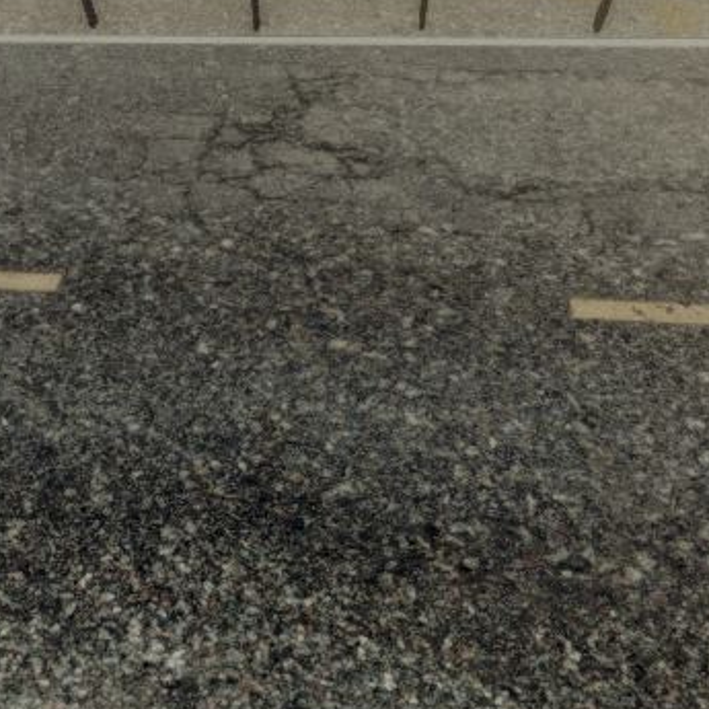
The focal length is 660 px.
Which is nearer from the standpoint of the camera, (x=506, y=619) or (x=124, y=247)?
(x=506, y=619)

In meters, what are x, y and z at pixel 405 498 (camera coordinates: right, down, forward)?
(0.30, 0.90, 4.50)

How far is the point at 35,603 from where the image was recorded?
406cm

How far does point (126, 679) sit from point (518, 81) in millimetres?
6264

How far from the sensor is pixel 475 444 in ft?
15.4

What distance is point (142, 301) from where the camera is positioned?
5121 mm

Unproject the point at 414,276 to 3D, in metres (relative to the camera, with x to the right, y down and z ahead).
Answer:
(0.45, -0.66, 5.36)

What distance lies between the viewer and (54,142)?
237 inches

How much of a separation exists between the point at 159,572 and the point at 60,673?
757 millimetres

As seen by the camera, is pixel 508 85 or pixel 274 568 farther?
pixel 508 85

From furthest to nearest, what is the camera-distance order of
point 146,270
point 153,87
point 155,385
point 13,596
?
1. point 153,87
2. point 146,270
3. point 155,385
4. point 13,596

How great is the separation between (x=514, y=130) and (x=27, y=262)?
4.65 meters

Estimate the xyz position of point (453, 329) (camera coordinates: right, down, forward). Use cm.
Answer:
(72, -22, 513)

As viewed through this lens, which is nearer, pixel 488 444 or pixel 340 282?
pixel 488 444

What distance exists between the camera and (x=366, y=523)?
4.41 meters

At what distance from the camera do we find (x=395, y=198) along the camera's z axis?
5.79 meters

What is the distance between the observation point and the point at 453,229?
222 inches

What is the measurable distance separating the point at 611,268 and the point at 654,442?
145 cm

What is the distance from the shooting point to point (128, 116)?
6.28 metres

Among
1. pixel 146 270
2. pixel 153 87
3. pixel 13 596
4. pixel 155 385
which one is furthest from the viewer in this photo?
pixel 153 87

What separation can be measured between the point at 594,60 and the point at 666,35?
107 cm

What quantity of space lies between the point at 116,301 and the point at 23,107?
9.60ft

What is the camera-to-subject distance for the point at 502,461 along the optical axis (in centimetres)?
465
